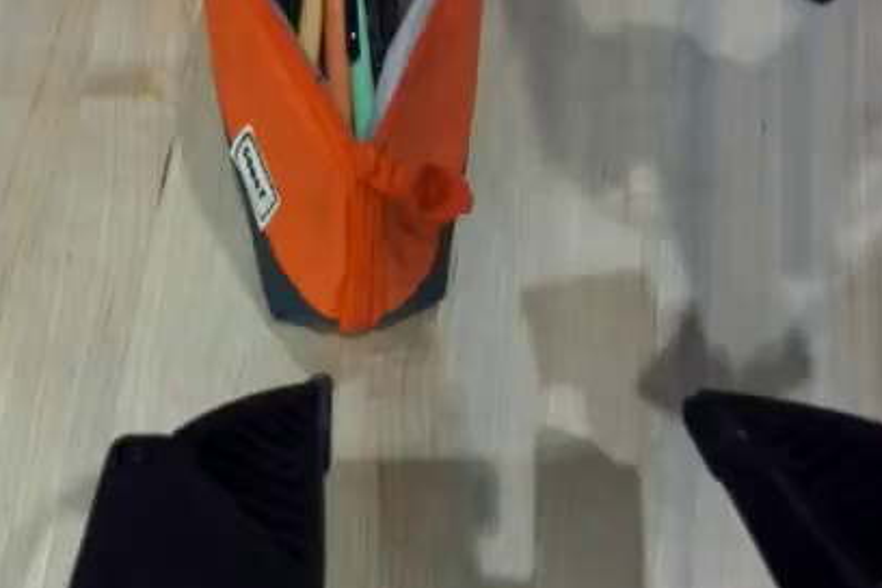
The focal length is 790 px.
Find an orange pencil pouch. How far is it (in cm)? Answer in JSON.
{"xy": [355, 202], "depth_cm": 26.8}
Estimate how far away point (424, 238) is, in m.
0.302
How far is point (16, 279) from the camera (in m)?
0.346
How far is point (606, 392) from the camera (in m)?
0.341
